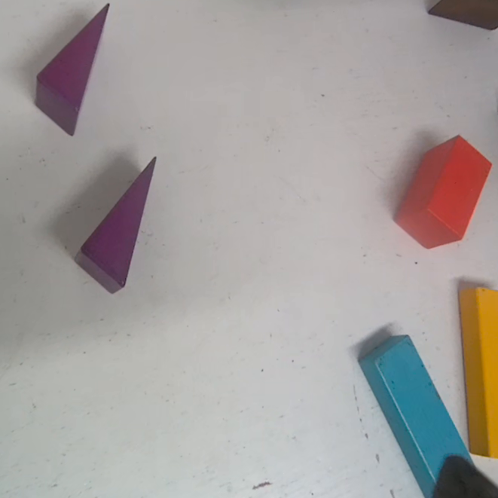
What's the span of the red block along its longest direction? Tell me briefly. Best guess, 6.6 cm.
